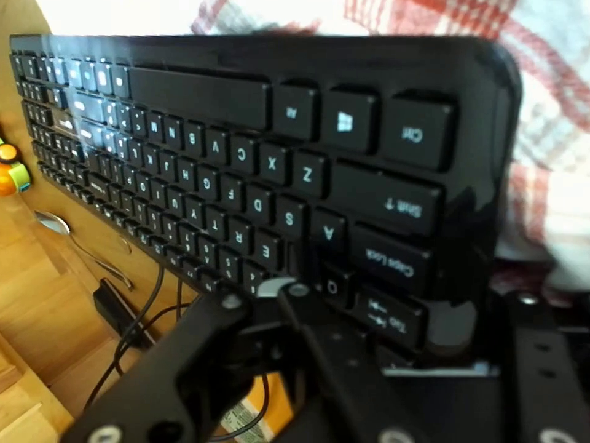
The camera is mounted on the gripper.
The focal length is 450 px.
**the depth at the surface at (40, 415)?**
0.439 m.

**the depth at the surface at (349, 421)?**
0.072 m.

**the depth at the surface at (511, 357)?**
0.094 m.

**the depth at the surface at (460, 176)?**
0.111 m.

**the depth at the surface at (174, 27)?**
0.226 m.

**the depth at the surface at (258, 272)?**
0.178 m.

